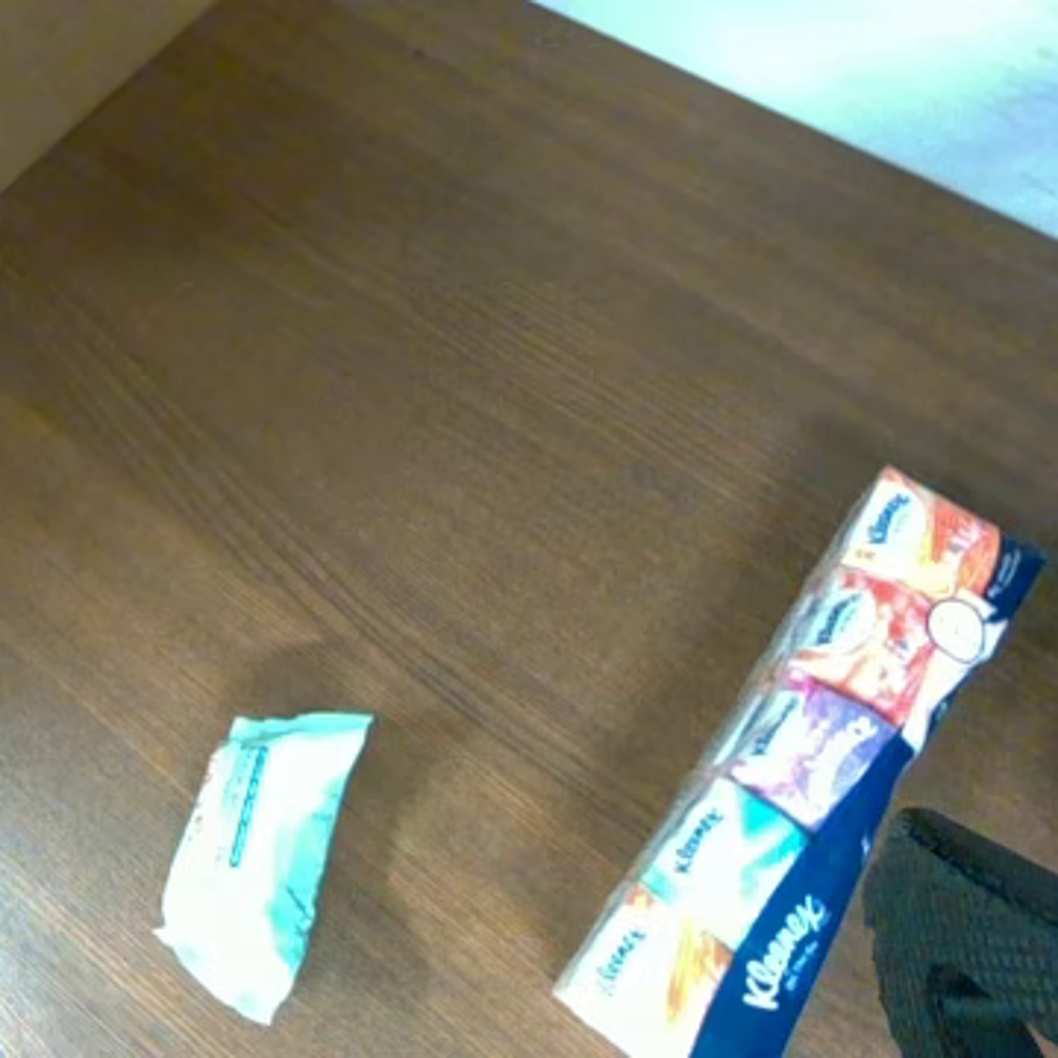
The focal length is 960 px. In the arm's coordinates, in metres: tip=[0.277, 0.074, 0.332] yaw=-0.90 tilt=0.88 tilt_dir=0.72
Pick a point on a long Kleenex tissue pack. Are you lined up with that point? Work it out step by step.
Long Kleenex tissue pack: pixel (689, 980)
Going straight down, the gripper lands at: (454, 942)
Gap right in the image ≈ 0.086 m
Gap up in the image ≈ -0.014 m
Image right, in the arm's axes = (cos(yaw), sin(yaw)) = (cos(-0.90), sin(-0.90)) = (0.622, -0.783)
Image up, in the arm's axes = (-sin(yaw), cos(yaw)) = (0.783, 0.622)
Move = gap right * image right + gap up * image up = 0.086 * (0.622, -0.783) + (-0.014) * (0.783, 0.622) = (0.043, -0.076) m
Goal = tip + move = (0.277, 0.074) + (0.043, -0.076) = (0.320, -0.002) m
Distance to move = sqrt(0.043^2 + (-0.076)^2) = 0.087 m
Lined up (within 0.02 m)? 0.087 >= 0.02, so no
